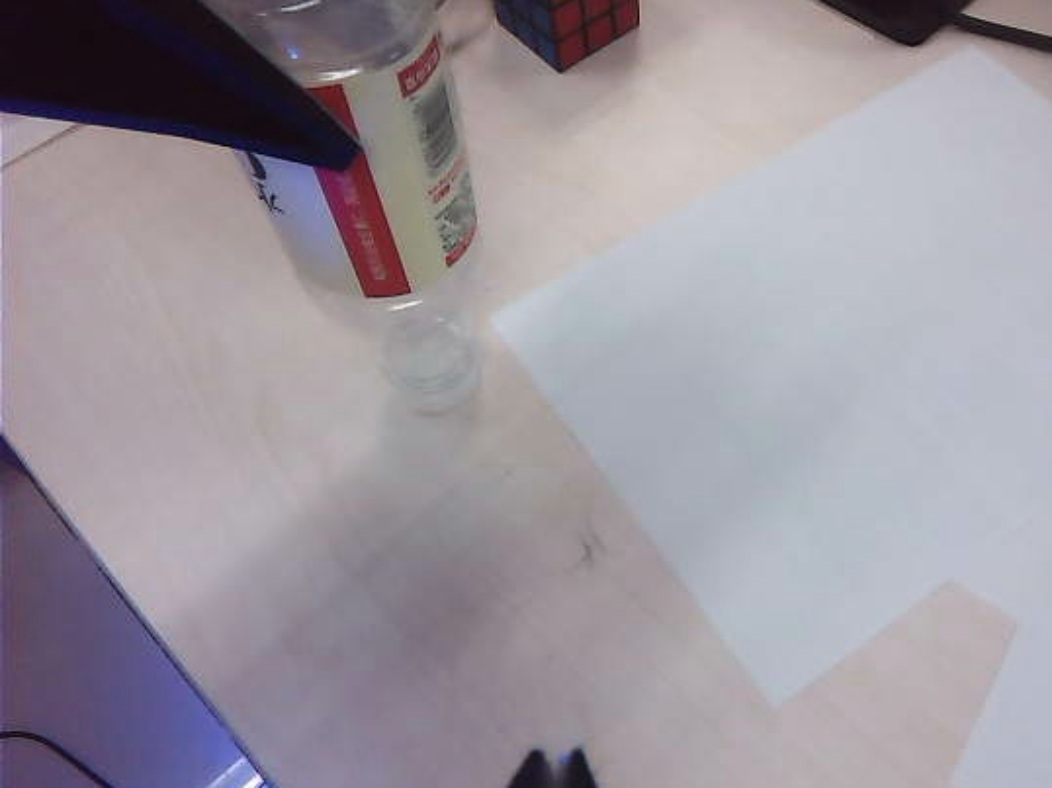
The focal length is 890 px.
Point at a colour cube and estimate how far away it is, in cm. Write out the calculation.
Position in the image: (568, 0)
Opposite edges: (495, 11), (638, 11)
Size in the image = 638 - 495 = 143 px
Real size ~ 7.8 cm
Depth = focal length * real size / size in the image = 890 * 7.8 / 143 = 48.5 cm
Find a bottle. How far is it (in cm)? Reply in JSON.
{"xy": [376, 233], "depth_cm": 25.4}
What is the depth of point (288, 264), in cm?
42.6
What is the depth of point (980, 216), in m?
0.420
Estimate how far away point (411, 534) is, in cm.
35.6
